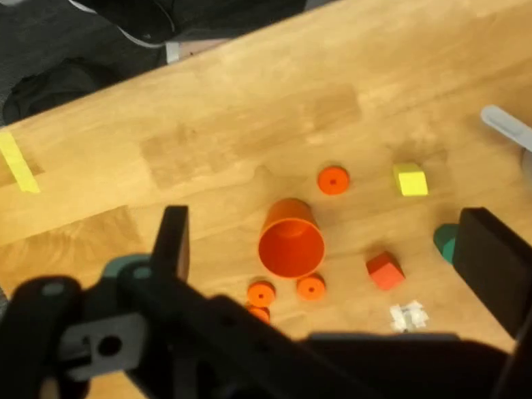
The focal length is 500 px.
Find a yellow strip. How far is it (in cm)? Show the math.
Pixel: (18, 163)
Edge pixels: (0, 132), (32, 193)
Apparent span = sqrt((32 - 0)^2 + (193 - 132)^2) = 69 px
Actual span: about 8.8 cm
Distance = focal length * actual span / apparent span = 500 * 8.8 / 69 = 63.8 cm
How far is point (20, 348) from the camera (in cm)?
9.0
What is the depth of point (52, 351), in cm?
9.0
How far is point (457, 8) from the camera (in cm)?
54.1
